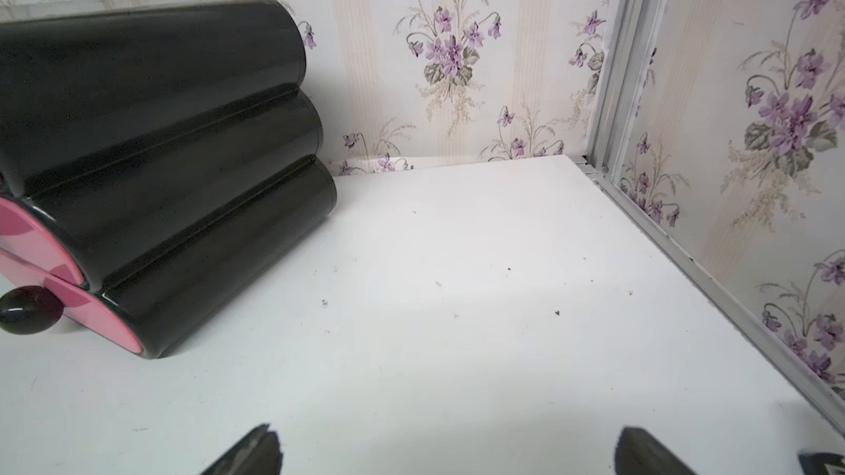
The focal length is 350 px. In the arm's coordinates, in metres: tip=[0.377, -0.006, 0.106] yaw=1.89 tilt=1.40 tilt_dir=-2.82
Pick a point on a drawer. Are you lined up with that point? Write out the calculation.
Drawer: at (153, 124)
Going straight down, the gripper lands: below the picture
Offset right in the picture ≈ -0.165 m
Offset up in the picture ≈ 0.151 m
Picture right, in the arm's axes = (cos(yaw), sin(yaw)) = (cos(1.89), sin(1.89)) = (-0.314, 0.949)
Picture up, in the arm's axes = (-sin(yaw), cos(yaw)) = (-0.949, -0.314)
Move = offset right × picture right + offset up × picture up = -0.165 × (-0.314, 0.949) + 0.151 × (-0.949, -0.314) = (-0.091, -0.204) m
Goal = tip + move = (0.377, -0.006) + (-0.091, -0.204) = (0.286, -0.210) m
Distance to move = √((-0.091)² + (-0.204)²) = 0.223 m
Lined up (within 0.02 m)? 0.223 ≥ 0.02, so no
